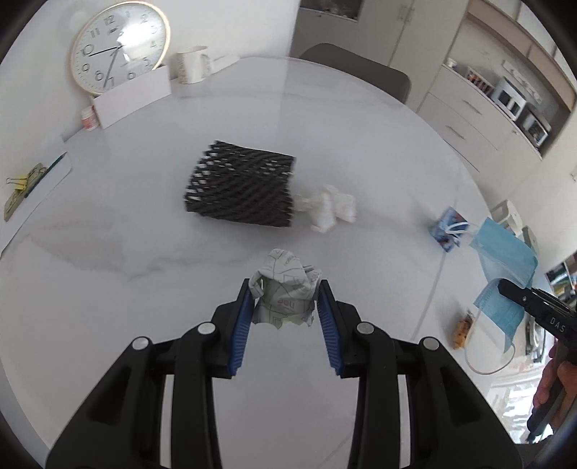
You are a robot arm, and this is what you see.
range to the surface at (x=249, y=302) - 108 mm
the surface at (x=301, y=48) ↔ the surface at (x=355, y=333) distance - 1120 mm
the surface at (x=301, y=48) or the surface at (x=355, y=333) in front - The surface at (x=355, y=333)
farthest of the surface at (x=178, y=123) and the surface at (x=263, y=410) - The surface at (x=178, y=123)
